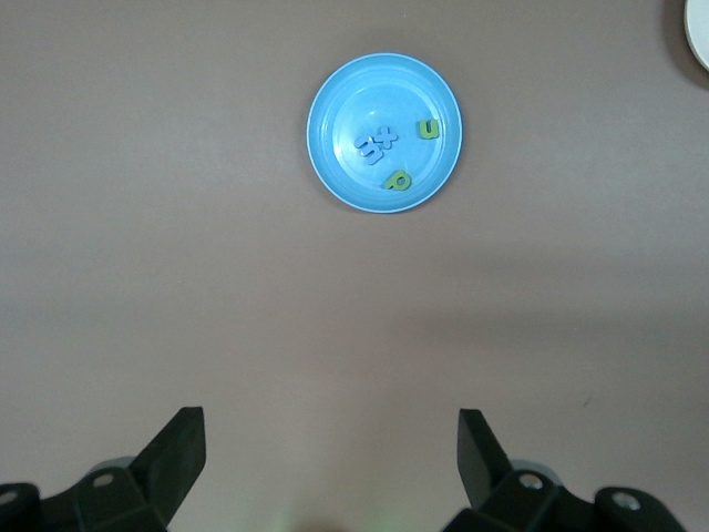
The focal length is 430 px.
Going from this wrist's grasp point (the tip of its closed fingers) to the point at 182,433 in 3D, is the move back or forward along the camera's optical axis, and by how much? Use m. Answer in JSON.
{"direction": "back", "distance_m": 0.033}

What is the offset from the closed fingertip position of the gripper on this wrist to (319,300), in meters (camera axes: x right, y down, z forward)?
(-0.044, -0.019, 0.449)

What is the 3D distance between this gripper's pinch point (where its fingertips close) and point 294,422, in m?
0.517

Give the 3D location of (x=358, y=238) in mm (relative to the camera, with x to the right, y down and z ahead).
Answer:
(1, -44, 597)

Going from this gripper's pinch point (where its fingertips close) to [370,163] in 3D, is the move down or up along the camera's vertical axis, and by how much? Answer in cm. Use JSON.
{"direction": "up", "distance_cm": 20.6}

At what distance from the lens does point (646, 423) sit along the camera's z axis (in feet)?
2.065

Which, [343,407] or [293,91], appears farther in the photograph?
[343,407]

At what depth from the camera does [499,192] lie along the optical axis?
0.581 meters

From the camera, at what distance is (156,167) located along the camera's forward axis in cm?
58.9

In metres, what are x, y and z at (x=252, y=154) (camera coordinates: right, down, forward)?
(-0.144, -0.158, 0.582)

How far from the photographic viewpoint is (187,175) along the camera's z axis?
0.589 m

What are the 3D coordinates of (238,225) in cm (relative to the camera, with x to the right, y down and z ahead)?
(-16.6, -6.3, 59.9)

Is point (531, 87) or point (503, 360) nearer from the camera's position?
point (531, 87)

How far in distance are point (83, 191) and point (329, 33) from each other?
1.318 ft

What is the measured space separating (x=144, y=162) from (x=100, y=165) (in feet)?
0.208

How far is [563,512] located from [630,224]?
0.597 metres

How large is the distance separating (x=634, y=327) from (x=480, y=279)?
23.2 cm

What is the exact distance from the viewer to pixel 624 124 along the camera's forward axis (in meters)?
0.562

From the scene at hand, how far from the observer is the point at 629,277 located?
0.595 m

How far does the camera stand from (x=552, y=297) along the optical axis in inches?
23.73

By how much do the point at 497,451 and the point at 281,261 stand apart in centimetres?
51.2

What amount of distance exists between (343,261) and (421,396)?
0.230m

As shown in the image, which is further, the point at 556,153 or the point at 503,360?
the point at 503,360

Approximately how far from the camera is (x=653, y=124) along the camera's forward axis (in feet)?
1.841

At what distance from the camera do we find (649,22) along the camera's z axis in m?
0.541
